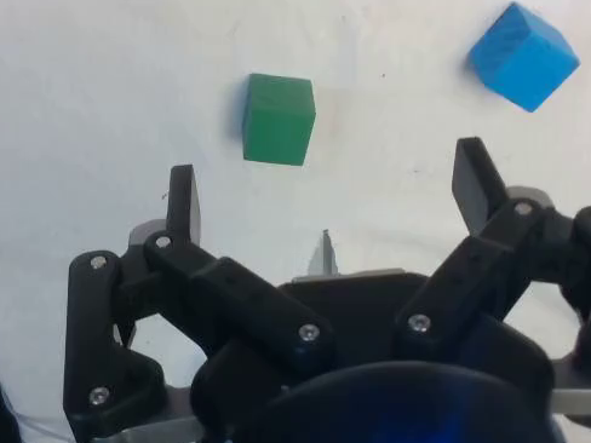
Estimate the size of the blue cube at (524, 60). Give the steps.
Physical size ≈ 7.0 cm
Endpoints: (487, 28), (556, 89)
Apparent size = √((556 − 487)² + (89 − 28)²) = 92 px
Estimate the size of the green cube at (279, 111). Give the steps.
Physical size ≈ 6.7 cm
Endpoints: (274, 162), (284, 77)
Apparent size = √((284 − 274)² + (162 − 77)²) = 86 px
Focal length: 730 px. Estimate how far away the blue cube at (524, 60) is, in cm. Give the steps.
Depth = focal length × physical size / apparent size = 730 × 7.0 / 92 = 55.5 cm
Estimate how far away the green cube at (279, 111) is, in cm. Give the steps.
Depth = focal length × physical size / apparent size = 730 × 6.7 / 86 = 56.9 cm
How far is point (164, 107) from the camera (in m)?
0.61
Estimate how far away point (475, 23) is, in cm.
56.0
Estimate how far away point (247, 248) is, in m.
0.72
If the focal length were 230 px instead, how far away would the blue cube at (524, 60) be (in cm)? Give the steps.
Depth = focal length × physical size / apparent size = 230 × 7.0 / 92 = 17.5 cm
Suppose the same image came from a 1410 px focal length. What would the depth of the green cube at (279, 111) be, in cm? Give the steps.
Depth = focal length × physical size / apparent size = 1410 × 6.7 / 86 = 109.8 cm
